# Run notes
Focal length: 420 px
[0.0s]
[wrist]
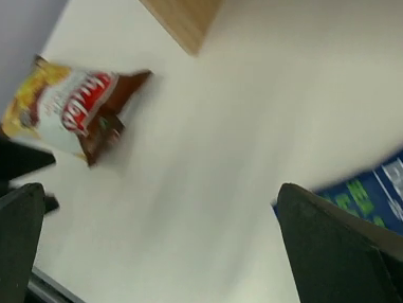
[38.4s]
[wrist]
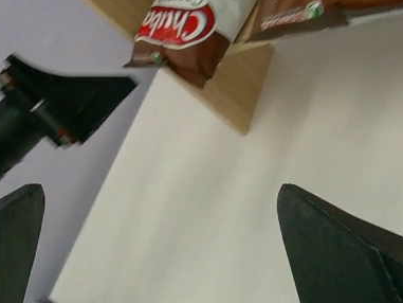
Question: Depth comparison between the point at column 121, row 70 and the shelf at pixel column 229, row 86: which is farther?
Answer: the point at column 121, row 70

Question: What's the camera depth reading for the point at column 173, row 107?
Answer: 94.9 cm

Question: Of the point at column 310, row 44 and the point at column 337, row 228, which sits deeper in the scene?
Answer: the point at column 310, row 44

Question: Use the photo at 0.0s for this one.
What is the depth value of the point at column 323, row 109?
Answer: 51.0 cm

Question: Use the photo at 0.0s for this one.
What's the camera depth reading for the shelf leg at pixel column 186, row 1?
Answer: 56.8 cm

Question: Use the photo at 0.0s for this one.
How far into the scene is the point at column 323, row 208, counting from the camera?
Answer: 11.9 cm

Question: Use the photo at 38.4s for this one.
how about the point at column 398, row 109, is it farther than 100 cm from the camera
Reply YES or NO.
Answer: NO

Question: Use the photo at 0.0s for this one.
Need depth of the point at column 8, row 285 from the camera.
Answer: 11.4 cm

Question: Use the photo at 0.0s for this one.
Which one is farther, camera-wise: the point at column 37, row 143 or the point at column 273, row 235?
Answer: the point at column 37, row 143

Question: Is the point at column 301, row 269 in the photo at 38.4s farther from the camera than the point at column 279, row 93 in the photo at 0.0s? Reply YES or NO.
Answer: NO

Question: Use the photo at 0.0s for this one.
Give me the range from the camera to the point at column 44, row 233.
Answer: 64.5 cm

